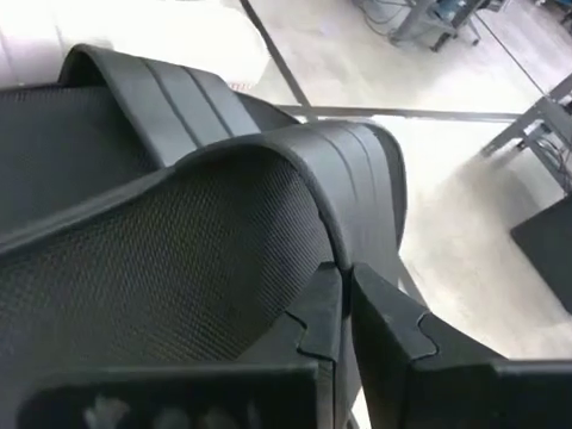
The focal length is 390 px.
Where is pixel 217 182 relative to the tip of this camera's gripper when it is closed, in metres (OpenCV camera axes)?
(-0.041, -0.028, 0.021)

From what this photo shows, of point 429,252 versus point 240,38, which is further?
point 429,252

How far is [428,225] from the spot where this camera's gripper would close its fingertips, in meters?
2.009

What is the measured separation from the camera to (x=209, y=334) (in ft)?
0.424

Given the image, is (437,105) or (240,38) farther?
(437,105)

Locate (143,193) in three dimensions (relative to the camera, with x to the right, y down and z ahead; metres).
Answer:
(-0.046, -0.007, 0.130)

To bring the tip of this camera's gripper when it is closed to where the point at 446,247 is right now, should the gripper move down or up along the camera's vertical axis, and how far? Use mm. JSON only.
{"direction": "down", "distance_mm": 151}

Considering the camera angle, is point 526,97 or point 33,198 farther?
point 526,97

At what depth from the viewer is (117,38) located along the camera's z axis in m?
0.225

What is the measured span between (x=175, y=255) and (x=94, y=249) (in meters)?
0.024

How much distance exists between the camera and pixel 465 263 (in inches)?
76.15

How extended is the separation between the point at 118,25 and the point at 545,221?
247.2cm

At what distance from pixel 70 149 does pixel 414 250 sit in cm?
180.4

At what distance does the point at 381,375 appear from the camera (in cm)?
7.2

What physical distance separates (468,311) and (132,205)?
1919 millimetres

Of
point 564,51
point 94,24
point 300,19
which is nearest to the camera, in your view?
point 94,24

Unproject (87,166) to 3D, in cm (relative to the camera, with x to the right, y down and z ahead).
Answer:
(-8.5, -2.1, 17.3)

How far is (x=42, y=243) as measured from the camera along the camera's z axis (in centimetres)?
12.1

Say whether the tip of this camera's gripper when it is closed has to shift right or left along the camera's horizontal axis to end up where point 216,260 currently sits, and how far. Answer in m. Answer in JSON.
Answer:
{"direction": "left", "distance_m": 0.041}

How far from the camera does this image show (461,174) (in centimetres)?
241.1

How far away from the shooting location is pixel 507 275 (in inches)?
80.38

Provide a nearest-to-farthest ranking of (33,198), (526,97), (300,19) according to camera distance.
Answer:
(33,198) → (300,19) → (526,97)

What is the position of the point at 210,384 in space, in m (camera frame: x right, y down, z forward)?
(-0.007, 0.016, 0.036)

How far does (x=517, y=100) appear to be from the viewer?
3577 millimetres

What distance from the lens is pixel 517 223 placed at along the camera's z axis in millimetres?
2396

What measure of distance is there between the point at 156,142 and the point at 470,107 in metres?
3.319
